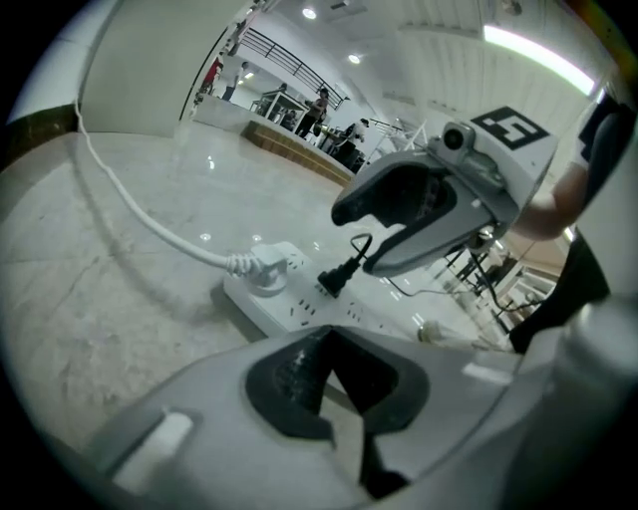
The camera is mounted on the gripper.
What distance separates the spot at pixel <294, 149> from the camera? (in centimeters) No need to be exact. 148
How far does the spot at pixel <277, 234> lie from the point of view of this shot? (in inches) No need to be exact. 9
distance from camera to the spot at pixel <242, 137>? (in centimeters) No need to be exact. 115
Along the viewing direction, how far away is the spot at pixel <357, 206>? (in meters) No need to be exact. 0.13
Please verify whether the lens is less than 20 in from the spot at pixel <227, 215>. Yes
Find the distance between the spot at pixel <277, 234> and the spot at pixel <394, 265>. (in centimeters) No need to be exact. 19
